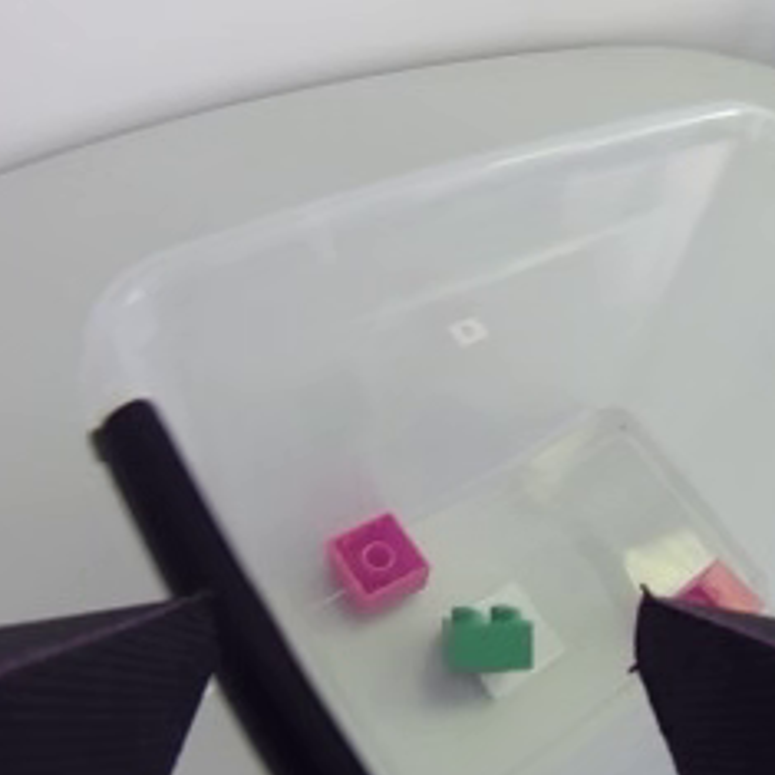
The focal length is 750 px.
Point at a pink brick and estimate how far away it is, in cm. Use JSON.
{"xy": [380, 555], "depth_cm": 30.7}
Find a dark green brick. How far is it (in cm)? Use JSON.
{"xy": [486, 641], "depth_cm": 29.1}
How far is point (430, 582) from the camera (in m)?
0.323
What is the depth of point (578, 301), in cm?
29.3
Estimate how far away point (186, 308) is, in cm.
17.9
